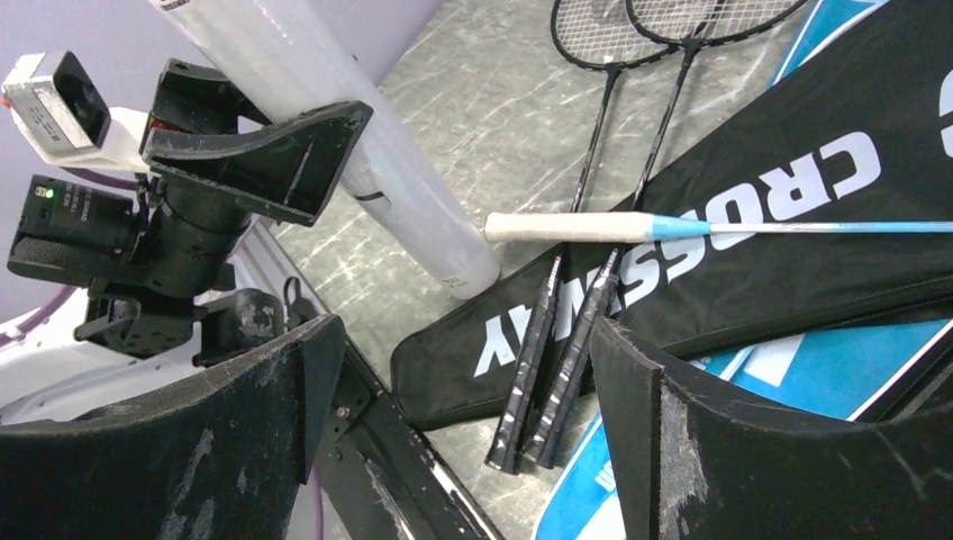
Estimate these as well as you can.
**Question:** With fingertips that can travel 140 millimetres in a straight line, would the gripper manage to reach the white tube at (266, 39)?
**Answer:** no

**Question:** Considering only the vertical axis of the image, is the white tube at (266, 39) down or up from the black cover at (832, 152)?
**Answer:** up

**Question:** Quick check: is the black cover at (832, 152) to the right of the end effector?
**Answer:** yes

